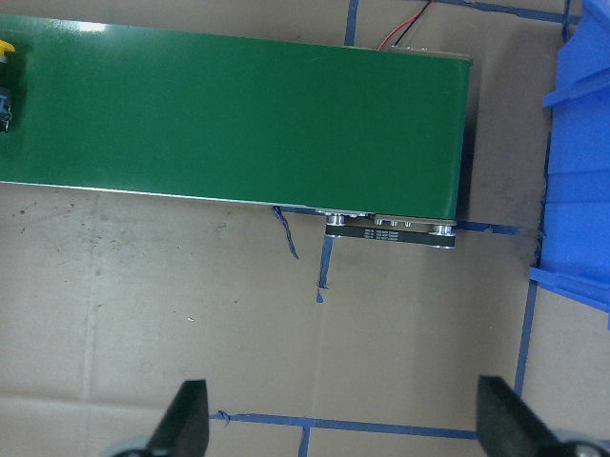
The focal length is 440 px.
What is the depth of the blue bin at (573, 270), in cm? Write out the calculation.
Actual size ≈ 26.3 cm
Opposite edges: (570, 40), (570, 297)
Size in pixels = 297 − 40 = 257 px
Depth = focal length × actual size ÷ size in pixels = 440 × 26.3 ÷ 257 = 45.0 cm
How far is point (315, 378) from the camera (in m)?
0.496
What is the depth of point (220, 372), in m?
0.491
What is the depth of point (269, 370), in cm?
49.3
